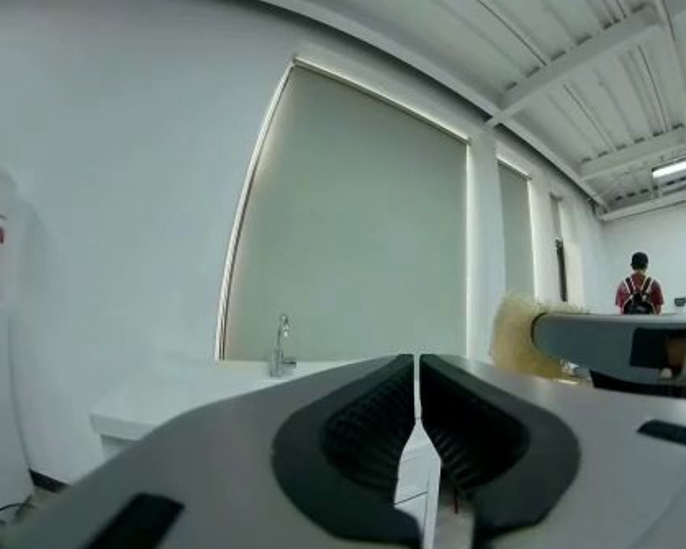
Tell me how far into the scene the scrubber at (513, 338) sits, measured from the camera. -> 0.5 feet
Tell me how far into the scene the faucet at (277, 362) sits, measured from the camera. -> 3.3 feet
Tell me how far into the scene the point at (582, 272) sits, measured from the camera. -> 6.9 feet
Tell me how far into the scene the point at (392, 110) sits, measured from the camera. -> 5.2 feet
